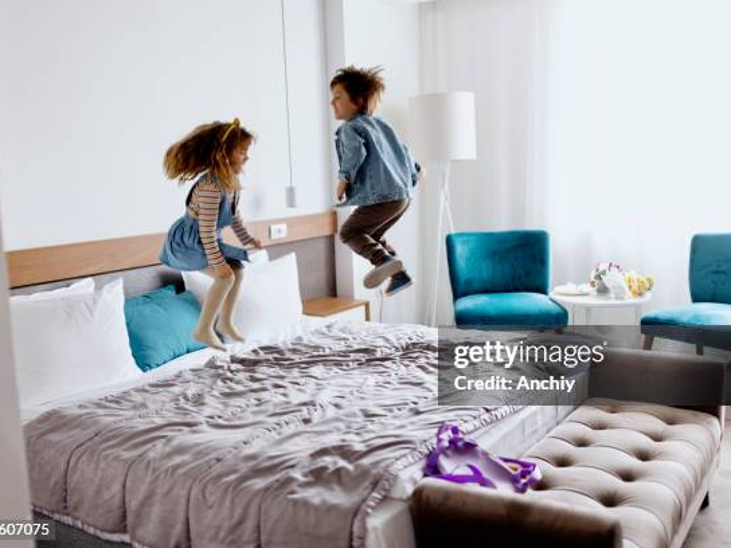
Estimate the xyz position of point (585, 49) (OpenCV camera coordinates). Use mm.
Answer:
(1416, -1451, 4874)

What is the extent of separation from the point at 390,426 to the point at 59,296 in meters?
1.50

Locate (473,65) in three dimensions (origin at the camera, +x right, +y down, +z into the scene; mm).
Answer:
(751, -1451, 5247)

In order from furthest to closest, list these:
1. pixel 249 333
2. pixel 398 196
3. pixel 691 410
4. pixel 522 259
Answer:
pixel 522 259
pixel 249 333
pixel 691 410
pixel 398 196

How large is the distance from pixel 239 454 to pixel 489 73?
3.77 m

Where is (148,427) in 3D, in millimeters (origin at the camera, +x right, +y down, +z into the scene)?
(-691, 490, 2405)

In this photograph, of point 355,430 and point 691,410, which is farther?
point 691,410

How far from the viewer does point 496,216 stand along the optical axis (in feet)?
17.5

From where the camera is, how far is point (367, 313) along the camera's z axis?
4.69 m

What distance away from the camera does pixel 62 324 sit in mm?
2844

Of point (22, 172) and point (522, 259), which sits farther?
point (522, 259)

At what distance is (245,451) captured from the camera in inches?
86.8

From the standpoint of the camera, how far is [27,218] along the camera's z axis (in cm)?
315

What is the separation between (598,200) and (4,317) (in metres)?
4.67

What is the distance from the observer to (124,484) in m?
2.23

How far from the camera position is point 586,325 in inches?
188

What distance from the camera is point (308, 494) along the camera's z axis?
1.95m

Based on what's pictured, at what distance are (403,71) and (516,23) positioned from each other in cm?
81

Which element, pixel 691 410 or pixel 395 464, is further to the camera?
pixel 691 410

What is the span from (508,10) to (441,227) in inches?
60.7

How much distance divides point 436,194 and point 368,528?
387 cm

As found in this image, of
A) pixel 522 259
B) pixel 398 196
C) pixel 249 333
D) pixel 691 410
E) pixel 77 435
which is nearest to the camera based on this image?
pixel 398 196

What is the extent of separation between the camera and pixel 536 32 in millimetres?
4994
